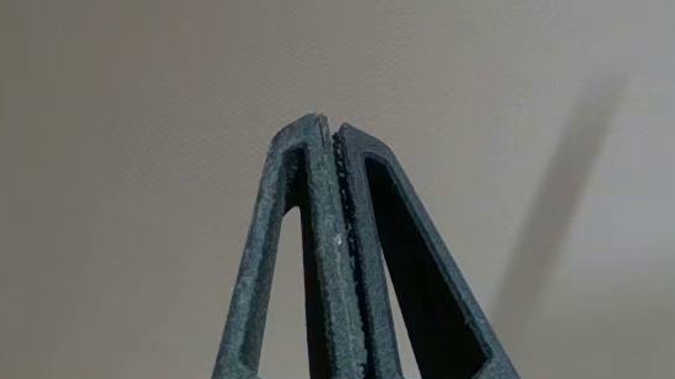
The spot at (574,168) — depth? 0.499 m
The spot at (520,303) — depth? 0.580 m
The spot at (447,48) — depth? 0.432 m
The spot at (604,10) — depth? 0.426 m
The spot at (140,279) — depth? 0.529 m
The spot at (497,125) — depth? 0.470 m
